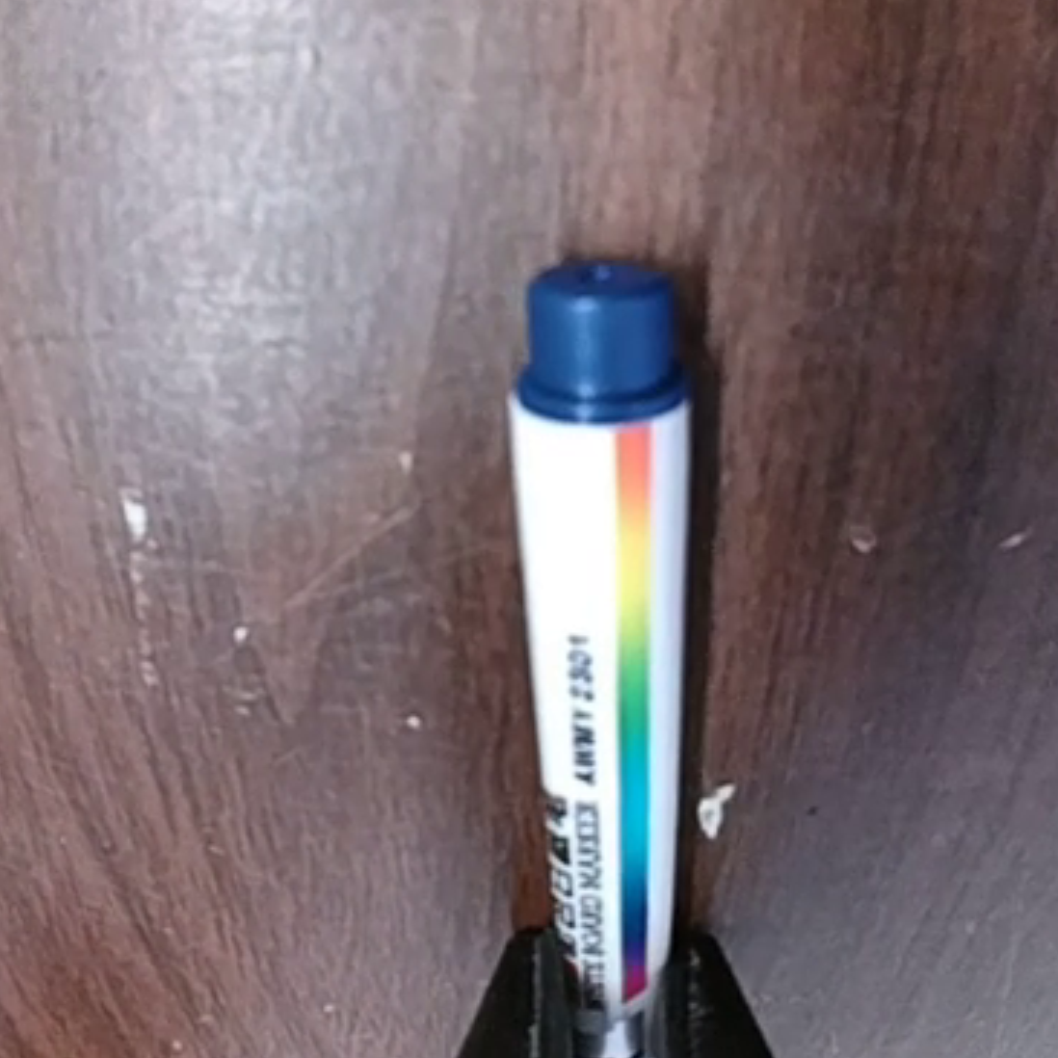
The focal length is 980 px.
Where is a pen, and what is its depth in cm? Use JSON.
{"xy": [602, 391], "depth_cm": 5.9}
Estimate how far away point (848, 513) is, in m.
0.070
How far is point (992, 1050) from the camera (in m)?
0.103
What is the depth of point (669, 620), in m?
0.067
